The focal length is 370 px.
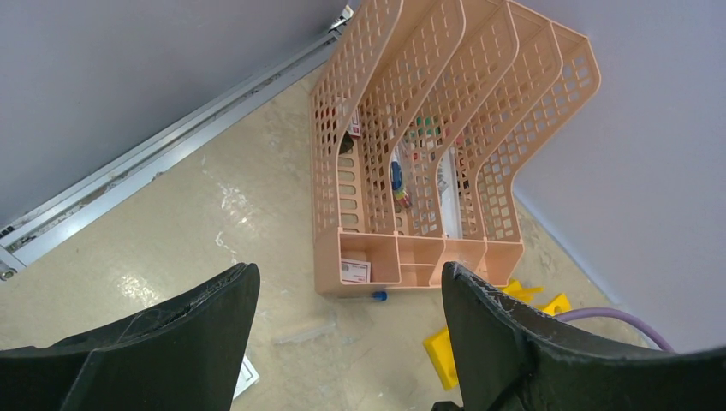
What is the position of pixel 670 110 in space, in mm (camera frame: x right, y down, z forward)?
(438, -142, 527)

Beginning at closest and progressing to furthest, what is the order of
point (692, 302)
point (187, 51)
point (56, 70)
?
point (56, 70), point (187, 51), point (692, 302)

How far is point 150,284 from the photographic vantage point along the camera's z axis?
41.6 cm

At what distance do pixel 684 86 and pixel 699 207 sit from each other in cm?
21.7

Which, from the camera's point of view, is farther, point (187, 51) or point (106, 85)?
point (187, 51)

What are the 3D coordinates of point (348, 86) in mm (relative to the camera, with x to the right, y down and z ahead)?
(-26, -152, 457)

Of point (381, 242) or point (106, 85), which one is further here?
point (381, 242)

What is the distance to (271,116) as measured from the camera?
558mm

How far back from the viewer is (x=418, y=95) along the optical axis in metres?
0.455

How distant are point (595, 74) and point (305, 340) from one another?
0.527m

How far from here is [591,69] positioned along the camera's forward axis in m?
0.500

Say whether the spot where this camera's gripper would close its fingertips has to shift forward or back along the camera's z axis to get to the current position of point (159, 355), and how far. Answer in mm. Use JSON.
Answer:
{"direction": "back", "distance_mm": 72}

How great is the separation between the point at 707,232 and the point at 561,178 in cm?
24.0

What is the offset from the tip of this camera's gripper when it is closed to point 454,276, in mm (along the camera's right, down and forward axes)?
(38, -1, -19)

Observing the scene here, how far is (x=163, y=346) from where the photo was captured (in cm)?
7.8

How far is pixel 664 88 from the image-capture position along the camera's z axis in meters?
0.514

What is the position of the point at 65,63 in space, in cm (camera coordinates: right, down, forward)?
(-25.3, -12.1, 30.4)

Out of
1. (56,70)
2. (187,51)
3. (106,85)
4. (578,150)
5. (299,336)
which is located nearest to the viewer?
(56,70)

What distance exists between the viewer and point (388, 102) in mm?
524

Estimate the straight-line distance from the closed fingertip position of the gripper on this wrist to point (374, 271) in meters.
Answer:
0.385

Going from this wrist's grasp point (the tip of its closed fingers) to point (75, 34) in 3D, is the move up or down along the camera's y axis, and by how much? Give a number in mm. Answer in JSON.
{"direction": "up", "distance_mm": 164}

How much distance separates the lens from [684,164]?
1.846 ft

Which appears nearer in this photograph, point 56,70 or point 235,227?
point 56,70

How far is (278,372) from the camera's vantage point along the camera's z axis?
44.9cm

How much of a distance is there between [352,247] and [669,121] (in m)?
0.504

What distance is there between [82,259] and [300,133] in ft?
1.055

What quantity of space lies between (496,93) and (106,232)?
1.797ft
